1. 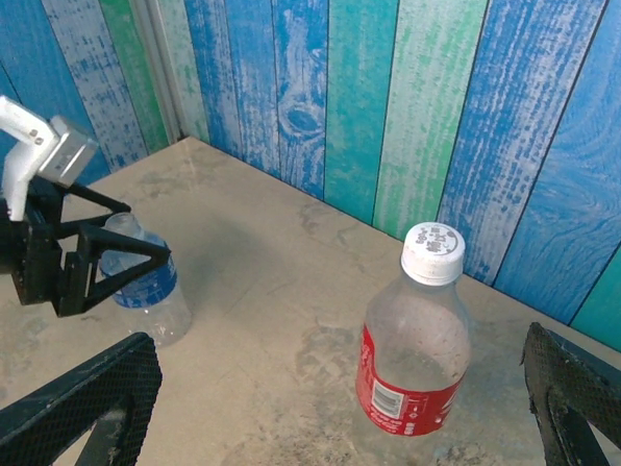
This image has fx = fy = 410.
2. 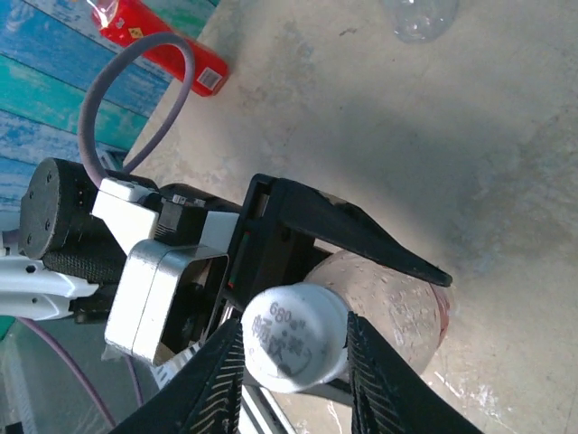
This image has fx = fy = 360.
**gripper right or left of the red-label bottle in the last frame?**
Right.

